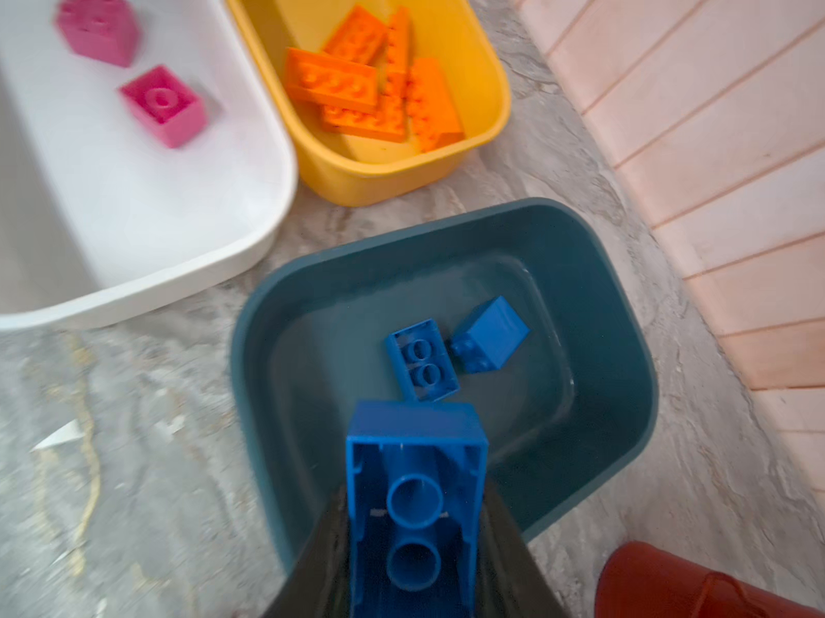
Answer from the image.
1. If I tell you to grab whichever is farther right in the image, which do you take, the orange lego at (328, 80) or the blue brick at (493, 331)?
the blue brick
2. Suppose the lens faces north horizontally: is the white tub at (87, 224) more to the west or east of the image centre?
west
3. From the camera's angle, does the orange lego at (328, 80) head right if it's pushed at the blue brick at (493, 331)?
yes
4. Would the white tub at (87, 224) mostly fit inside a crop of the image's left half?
yes
